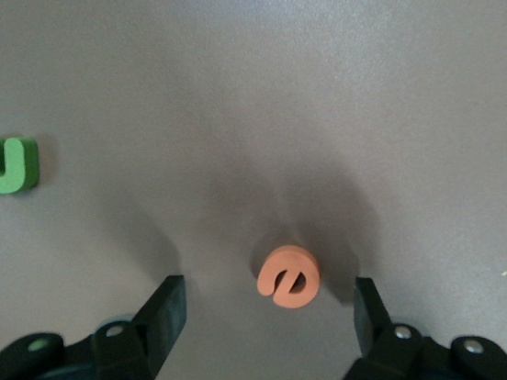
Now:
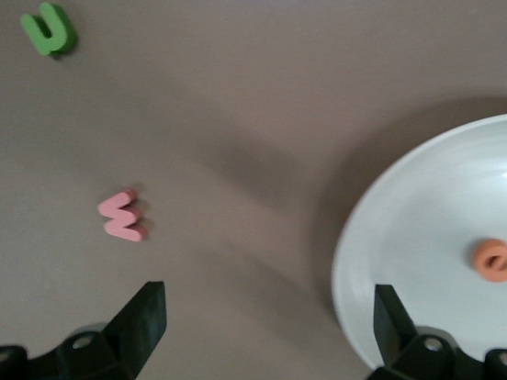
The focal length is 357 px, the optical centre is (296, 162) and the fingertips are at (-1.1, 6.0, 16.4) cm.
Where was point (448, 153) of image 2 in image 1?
out of view
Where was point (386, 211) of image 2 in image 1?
out of view
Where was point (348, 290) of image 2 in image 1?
out of view
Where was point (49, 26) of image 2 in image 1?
[8, 161]
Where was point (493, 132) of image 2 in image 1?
out of view
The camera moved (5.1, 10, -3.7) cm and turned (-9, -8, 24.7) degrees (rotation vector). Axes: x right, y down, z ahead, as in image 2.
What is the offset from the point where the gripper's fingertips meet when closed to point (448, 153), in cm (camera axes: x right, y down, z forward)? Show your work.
Match in image 1: out of view, so can't triangulate
Depth ~ 19.7 cm
Right of the camera = (x - centre x) * depth / focal length = (448 - 296) * 19.7 / 357 = 8.4 cm
Down from the camera = (y - centre y) * depth / focal length = (153 - 162) * 19.7 / 357 = -0.5 cm
Offset = (right, down, depth) - fingertips = (8.4, -0.5, 19.7) - (-1.1, 6.0, 16.4) = (9.5, -6.5, 3.3) cm
Between the fingers? no
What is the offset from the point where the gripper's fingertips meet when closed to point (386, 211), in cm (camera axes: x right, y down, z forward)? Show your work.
Match in image 1: out of view, so can't triangulate
Depth ~ 21.3 cm
Right of the camera = (x - centre x) * depth / focal length = (386 - 296) * 21.3 / 357 = 5.4 cm
Down from the camera = (y - centre y) * depth / focal length = (211 - 162) * 21.3 / 357 = 2.9 cm
Offset = (right, down, depth) - fingertips = (5.4, 2.9, 21.3) - (-1.1, 6.0, 16.4) = (6.5, -3.1, 4.9) cm
Between the fingers? no
